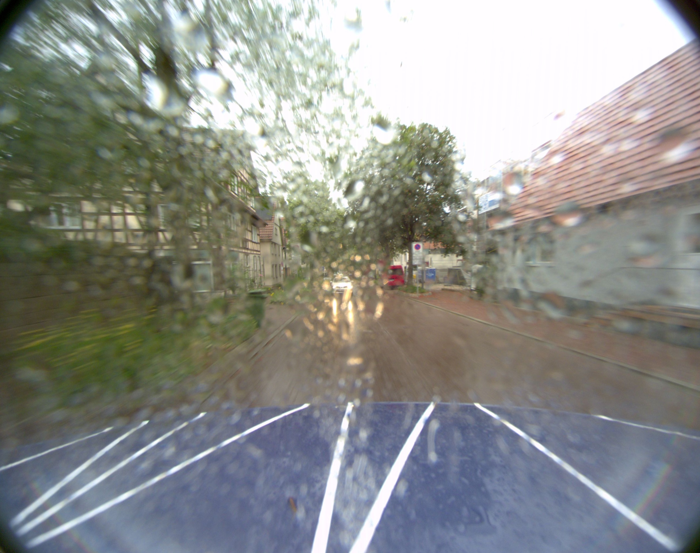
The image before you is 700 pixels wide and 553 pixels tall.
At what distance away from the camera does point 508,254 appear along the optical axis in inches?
397

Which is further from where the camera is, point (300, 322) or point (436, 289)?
point (436, 289)

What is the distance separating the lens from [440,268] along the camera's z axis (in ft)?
111

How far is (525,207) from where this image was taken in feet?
32.4

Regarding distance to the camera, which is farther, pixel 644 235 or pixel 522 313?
pixel 522 313

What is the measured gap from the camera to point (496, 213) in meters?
24.9

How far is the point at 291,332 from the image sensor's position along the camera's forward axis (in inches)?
291

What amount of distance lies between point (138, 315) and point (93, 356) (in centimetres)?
388

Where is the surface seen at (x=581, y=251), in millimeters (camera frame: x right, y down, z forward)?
(6404, -763, 6838)

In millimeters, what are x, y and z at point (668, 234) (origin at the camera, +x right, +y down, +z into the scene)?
(6444, -902, 4992)

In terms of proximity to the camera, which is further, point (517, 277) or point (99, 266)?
point (517, 277)

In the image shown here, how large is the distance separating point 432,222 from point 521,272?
6.46 m

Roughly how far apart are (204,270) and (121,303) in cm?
798

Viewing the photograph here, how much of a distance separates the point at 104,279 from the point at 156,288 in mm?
1234

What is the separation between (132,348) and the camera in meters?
3.36

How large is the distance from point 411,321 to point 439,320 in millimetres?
1006

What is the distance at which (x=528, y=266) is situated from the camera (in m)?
9.05

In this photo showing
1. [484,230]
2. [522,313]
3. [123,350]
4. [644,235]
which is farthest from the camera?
[484,230]

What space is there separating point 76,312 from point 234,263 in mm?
10164

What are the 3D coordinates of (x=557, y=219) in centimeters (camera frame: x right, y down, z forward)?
(610, -178, 728)

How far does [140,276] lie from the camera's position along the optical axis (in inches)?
259

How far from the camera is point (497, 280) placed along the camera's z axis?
11355 mm

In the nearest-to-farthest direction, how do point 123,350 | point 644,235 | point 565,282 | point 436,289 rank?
1. point 123,350
2. point 644,235
3. point 565,282
4. point 436,289
